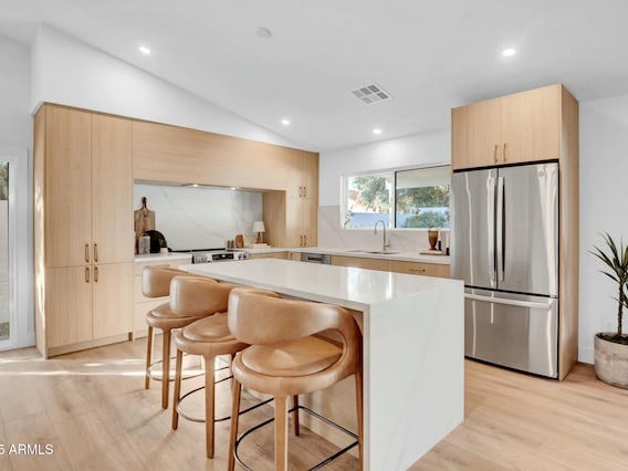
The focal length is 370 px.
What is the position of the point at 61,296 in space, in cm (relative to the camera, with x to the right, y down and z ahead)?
(-236, 58, 355)

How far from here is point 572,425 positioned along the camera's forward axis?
220 cm

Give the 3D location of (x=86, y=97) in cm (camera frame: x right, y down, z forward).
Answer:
(-218, -132, 364)

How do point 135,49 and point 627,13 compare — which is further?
point 135,49

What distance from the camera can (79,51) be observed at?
3596 millimetres

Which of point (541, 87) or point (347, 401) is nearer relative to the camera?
point (347, 401)

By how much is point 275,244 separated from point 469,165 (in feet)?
10.2

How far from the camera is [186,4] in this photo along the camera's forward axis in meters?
2.87

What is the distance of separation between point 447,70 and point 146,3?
8.09 feet

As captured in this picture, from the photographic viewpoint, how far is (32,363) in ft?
11.2

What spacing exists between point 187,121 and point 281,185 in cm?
152

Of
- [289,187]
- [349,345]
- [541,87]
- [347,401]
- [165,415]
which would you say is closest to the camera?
[349,345]

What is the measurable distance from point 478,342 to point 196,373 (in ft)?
8.01

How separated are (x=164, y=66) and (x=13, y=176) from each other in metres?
1.87

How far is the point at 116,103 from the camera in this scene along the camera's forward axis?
3820 mm

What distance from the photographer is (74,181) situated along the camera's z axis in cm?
362

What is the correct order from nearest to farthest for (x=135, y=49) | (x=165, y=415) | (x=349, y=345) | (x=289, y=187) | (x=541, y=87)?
(x=349, y=345), (x=165, y=415), (x=541, y=87), (x=135, y=49), (x=289, y=187)

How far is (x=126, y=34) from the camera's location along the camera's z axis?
3414 millimetres

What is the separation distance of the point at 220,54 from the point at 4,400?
3.22 metres

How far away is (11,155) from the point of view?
3.82m

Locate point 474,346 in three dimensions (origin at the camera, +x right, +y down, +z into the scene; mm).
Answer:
(1441, 996, 3262)

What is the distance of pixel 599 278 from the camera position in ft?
10.3

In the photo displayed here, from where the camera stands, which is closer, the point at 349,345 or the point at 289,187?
the point at 349,345
